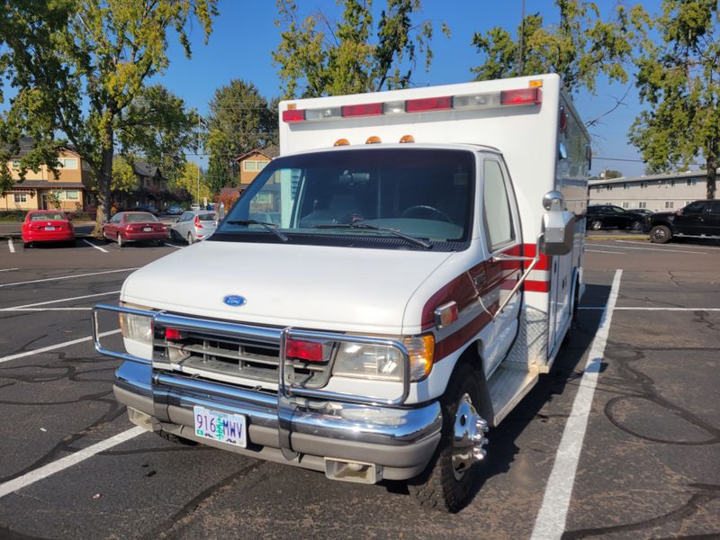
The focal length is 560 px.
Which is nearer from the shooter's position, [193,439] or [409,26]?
[193,439]

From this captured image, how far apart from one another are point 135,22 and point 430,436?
2689cm

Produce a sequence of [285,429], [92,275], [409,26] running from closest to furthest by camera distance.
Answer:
[285,429] < [92,275] < [409,26]

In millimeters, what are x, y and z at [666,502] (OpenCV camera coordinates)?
(1833, 1392, 3348)

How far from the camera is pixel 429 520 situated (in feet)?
10.2

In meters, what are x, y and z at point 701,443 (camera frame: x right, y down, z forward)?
(2.55, 1.30, 4.18)

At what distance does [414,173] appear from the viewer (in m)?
3.81

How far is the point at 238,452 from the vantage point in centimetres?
292

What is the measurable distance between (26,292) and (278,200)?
9.02 metres

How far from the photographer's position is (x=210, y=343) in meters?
3.03

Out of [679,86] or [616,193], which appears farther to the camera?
[616,193]

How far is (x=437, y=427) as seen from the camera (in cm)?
271

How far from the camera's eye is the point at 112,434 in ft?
14.0

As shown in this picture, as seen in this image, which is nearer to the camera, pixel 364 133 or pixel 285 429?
pixel 285 429

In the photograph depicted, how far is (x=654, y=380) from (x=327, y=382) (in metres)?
4.37

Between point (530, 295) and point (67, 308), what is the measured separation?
302 inches

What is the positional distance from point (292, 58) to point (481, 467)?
70.1 ft

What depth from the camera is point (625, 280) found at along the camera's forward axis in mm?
12969

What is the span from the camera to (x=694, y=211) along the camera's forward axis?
2319 cm

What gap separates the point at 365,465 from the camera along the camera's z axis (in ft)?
8.76

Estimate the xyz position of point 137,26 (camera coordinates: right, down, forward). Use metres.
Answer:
(-9.86, -10.78, 24.78)

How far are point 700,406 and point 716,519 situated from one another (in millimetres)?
2056

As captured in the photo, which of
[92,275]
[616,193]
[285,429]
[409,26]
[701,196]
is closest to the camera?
[285,429]
